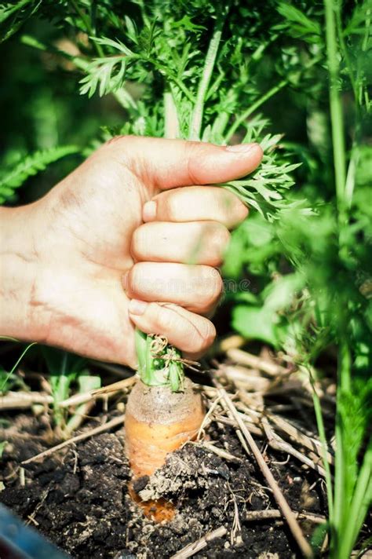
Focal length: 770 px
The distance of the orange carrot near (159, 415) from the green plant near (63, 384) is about 6 cm.
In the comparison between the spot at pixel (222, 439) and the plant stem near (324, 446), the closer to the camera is the plant stem near (324, 446).
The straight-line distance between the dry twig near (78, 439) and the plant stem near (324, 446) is 13 cm.
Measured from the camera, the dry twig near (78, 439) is 39 cm away.
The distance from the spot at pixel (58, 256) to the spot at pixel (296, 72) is 16 cm.
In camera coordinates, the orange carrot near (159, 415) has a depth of 38 cm.
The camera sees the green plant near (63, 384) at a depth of 41 cm.
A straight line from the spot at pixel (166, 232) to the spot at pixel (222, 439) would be 11 cm long.
